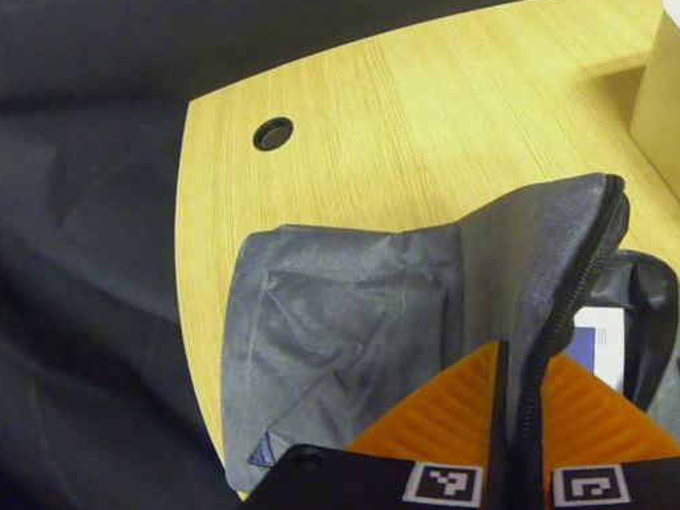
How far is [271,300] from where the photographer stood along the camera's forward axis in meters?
0.394

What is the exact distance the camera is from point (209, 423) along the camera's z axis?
1.304 feet

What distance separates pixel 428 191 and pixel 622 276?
217 millimetres

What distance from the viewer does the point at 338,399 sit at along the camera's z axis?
1.117 ft

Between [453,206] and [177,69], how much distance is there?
1.501ft

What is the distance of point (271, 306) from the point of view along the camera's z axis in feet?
1.287

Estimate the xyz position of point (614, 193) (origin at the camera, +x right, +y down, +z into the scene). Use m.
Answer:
(0.088, -0.021, 0.115)

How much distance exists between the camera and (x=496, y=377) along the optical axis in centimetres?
11.6

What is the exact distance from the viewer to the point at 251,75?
0.586 meters

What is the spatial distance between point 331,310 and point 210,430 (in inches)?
8.14

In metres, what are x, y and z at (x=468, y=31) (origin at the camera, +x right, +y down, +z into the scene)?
(0.161, -0.361, 0.506)

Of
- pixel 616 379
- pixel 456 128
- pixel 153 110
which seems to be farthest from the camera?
pixel 153 110

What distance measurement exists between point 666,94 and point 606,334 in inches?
10.22

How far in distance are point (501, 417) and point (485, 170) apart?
1.210 ft

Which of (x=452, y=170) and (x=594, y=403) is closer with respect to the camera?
(x=594, y=403)

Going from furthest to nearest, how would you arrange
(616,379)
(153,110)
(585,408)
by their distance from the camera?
(153,110), (616,379), (585,408)

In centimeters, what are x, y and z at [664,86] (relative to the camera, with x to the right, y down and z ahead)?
(28.5, -17.1, 27.1)

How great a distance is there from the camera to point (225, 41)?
1.674 feet

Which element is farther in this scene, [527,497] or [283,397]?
[283,397]

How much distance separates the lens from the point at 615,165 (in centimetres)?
36.8

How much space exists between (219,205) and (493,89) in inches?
14.72

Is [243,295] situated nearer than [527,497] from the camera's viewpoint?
No

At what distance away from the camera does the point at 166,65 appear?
1.740ft
